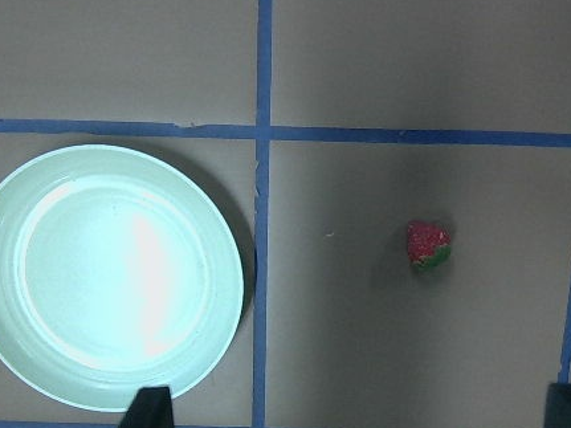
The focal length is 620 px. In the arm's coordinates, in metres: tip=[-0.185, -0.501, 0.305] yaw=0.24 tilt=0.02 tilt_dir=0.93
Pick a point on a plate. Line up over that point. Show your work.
Plate: pixel (106, 274)
Spot straight below the gripper: (331, 226)
Gap right in the image: about -0.169 m
Gap up in the image: about -0.033 m
Image right, in the arm's axes = (cos(yaw), sin(yaw)) = (cos(0.24), sin(0.24)) = (0.971, 0.238)
Image up, in the arm's axes = (-sin(yaw), cos(yaw)) = (-0.238, 0.971)
Move = gap right * image right + gap up * image up = -0.169 * (0.971, 0.238) + (-0.033) * (-0.238, 0.971) = (-0.156, -0.072) m
Goal = tip + move = (-0.185, -0.501) + (-0.156, -0.072) = (-0.341, -0.573) m
Length of the move = sqrt((-0.156)^2 + (-0.072)^2) = 0.172 m
Already lined up (within 0.02 m)? 0.172 >= 0.02, so no
